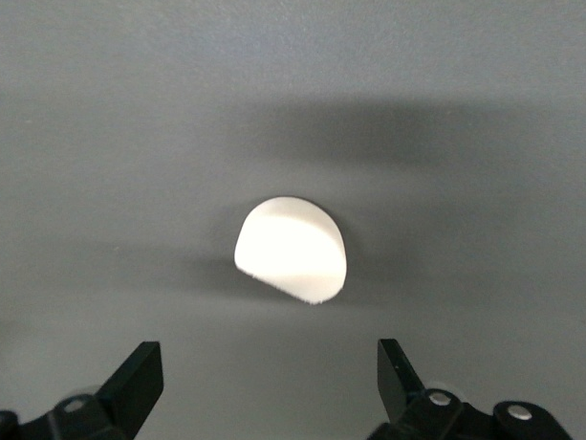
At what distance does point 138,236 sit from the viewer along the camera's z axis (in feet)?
0.773

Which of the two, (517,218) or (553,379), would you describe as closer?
(517,218)

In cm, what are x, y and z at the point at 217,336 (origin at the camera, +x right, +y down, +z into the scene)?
(-5.4, 8.4, 26.5)

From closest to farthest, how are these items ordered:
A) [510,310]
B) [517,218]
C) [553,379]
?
1. [517,218]
2. [510,310]
3. [553,379]

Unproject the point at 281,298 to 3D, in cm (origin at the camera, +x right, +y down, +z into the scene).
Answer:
(-0.8, 5.3, 24.9)

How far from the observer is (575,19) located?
17.3 cm

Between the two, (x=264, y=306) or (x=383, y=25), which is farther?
(x=264, y=306)

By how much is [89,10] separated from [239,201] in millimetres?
122

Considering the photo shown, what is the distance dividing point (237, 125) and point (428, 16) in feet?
0.358

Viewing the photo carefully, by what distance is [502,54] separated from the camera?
181mm

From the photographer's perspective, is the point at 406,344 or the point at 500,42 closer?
the point at 500,42

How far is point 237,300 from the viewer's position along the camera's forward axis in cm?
25.2

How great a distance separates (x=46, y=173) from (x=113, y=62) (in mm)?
82

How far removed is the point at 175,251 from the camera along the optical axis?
23.8 cm

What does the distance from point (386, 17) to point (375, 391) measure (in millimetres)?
249

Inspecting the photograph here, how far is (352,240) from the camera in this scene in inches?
8.99

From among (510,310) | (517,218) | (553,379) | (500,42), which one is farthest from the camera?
(553,379)

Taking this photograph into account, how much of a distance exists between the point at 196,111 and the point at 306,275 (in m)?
0.107

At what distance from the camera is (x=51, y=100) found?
8.02 inches

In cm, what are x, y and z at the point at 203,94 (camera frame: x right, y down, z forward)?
(-4.8, -6.7, 19.7)

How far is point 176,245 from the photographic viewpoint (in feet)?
0.777

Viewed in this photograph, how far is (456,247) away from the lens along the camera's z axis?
225 mm

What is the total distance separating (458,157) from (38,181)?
246 millimetres
